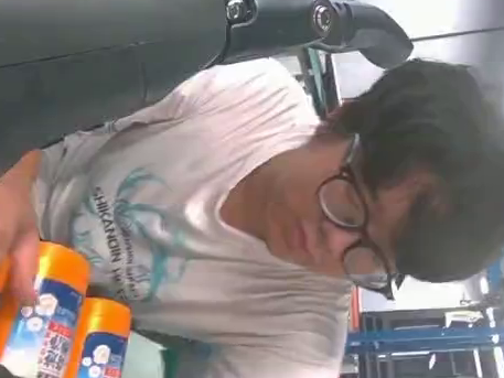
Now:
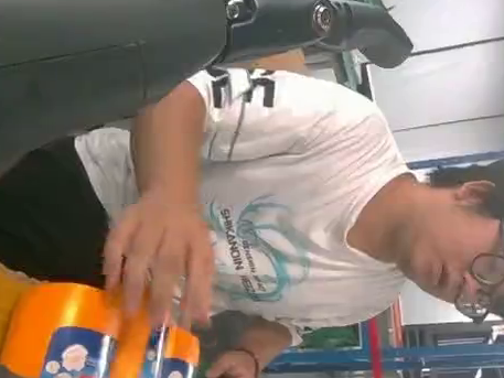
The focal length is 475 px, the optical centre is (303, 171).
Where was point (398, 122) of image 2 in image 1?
hidden
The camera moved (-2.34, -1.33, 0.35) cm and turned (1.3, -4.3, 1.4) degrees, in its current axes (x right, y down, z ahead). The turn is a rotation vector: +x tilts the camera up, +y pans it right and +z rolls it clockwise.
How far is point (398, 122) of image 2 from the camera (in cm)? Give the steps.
In image 1: hidden, so can't triangulate
Depth by eye ≈ 412.6 cm
